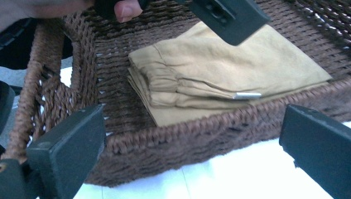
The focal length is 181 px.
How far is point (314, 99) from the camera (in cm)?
11.0
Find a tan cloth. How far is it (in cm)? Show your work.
Location: (214, 70)
Edges: (135, 89), (292, 44)
Size in the image = sqrt((292 - 135)^2 + (89 - 44)^2) = 163 px
Physical size ≈ 22.6 cm
Depth = focal length * physical size / size in the image = 181 * 22.6 / 163 = 25.1 cm
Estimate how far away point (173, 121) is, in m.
0.216
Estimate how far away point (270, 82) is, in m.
0.220
